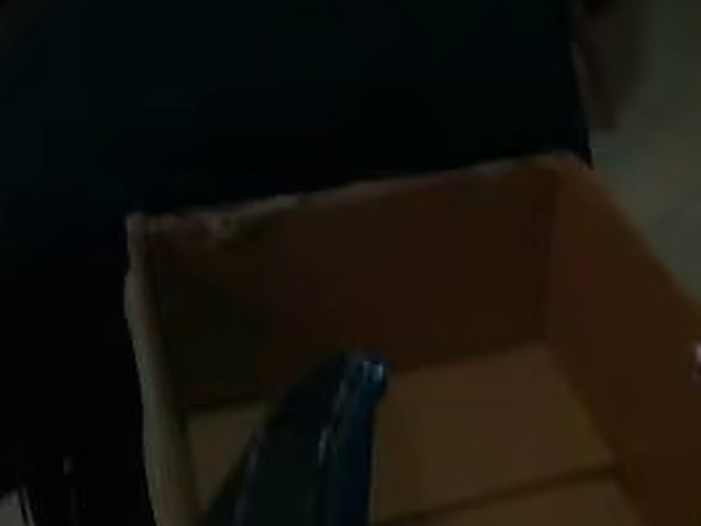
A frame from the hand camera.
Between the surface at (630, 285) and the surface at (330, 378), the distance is 581 mm.
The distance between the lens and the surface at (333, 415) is 94 mm.
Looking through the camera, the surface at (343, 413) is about 95 mm away.
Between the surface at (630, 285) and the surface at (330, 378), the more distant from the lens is the surface at (630, 285).
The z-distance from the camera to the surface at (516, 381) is 772 mm.
